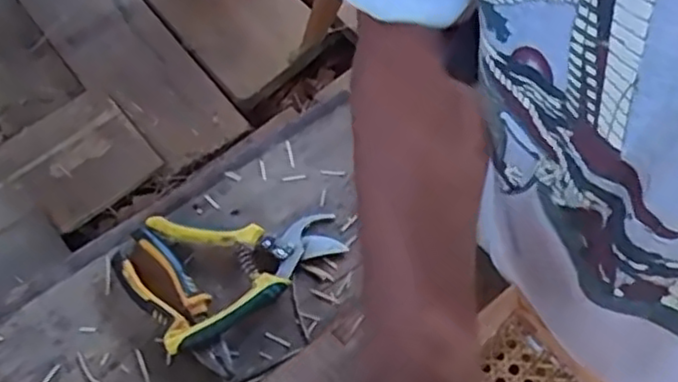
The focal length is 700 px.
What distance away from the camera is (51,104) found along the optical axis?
160.7 cm

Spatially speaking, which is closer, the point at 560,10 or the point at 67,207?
the point at 560,10

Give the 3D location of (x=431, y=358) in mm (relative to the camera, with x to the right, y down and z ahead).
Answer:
(40, 73, 306)

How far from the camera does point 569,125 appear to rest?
0.300m

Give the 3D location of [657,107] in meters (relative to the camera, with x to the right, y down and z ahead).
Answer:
(0.115, -0.030, 0.252)

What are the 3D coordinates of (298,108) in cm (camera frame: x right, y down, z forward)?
(-10.2, -20.9, 177.1)

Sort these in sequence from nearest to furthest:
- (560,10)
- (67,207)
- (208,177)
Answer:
(560,10) → (208,177) → (67,207)

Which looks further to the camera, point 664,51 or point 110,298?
point 110,298

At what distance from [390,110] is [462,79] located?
0.042m

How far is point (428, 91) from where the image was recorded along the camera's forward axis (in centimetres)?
37.5

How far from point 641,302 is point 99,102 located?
5.219ft

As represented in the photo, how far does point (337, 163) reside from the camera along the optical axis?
72.9 cm

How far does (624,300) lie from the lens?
0.322 metres

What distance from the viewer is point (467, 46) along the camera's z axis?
0.372 metres

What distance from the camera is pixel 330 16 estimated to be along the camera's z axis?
1.836m

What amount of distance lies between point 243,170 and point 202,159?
0.937 meters

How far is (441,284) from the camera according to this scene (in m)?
0.324

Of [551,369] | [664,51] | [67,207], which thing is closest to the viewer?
[664,51]

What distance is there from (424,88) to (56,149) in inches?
53.41

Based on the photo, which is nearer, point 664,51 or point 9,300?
point 664,51

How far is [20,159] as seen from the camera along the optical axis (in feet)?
4.914

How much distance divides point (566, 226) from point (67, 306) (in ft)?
1.512

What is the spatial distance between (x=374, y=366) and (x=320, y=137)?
444mm
